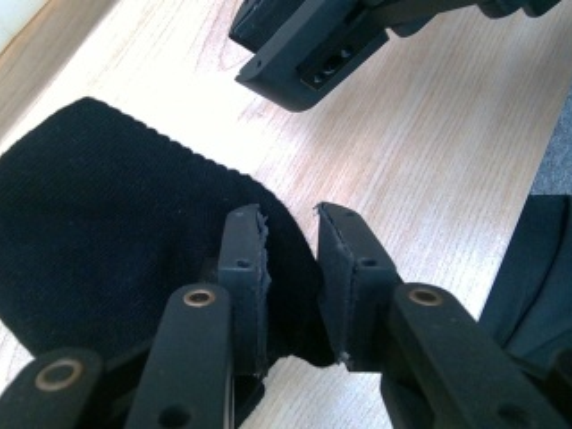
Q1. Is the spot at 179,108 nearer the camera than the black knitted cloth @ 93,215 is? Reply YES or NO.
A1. NO.

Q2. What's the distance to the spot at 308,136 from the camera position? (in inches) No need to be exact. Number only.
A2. 6

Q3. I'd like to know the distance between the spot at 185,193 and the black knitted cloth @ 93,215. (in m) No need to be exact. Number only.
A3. 0.02

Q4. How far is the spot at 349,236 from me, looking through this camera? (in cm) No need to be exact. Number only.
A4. 8

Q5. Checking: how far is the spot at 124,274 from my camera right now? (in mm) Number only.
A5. 91

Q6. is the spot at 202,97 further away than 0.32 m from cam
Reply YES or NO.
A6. NO.

